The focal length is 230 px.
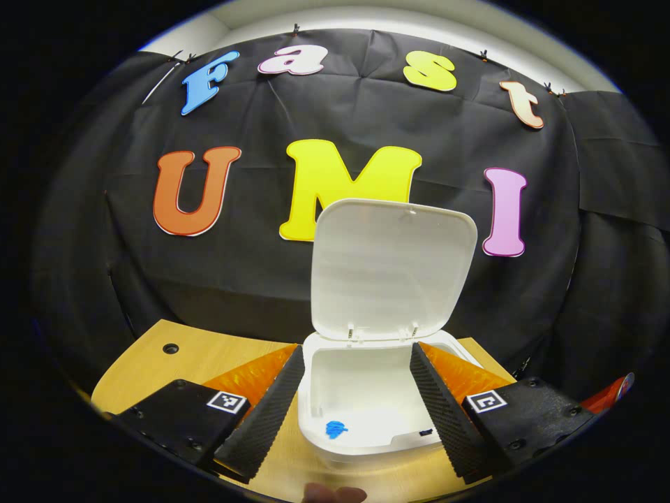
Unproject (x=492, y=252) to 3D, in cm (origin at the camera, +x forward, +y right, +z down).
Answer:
(52.7, 45.6, 0.2)

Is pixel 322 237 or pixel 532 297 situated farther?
pixel 532 297

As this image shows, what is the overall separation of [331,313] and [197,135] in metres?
0.712

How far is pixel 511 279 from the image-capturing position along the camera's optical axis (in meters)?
0.551

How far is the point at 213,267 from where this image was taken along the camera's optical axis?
0.558m

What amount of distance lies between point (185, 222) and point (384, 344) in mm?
622

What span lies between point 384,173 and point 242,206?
1.239ft

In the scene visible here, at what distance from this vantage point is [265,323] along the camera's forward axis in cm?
59.1

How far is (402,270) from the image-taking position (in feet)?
0.761

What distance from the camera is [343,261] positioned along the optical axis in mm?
228

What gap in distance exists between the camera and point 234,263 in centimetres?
55.9

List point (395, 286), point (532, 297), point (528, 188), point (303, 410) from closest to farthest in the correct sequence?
point (303, 410), point (395, 286), point (528, 188), point (532, 297)

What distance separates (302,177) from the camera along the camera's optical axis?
1.723ft

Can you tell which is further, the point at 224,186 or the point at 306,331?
the point at 306,331

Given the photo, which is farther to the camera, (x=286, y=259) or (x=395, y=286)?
(x=286, y=259)

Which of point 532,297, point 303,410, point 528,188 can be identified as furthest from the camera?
point 532,297

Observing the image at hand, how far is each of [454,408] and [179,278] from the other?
0.731 meters

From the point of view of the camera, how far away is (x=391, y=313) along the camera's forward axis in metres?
0.254

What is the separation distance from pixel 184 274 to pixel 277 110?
1.992 feet

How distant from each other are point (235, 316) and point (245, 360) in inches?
6.08

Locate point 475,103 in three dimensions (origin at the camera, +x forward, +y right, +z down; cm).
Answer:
(45.8, 43.7, -56.4)

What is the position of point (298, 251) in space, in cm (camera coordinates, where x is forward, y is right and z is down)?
(55.8, -9.4, -0.1)

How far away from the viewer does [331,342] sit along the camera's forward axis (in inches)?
10.34
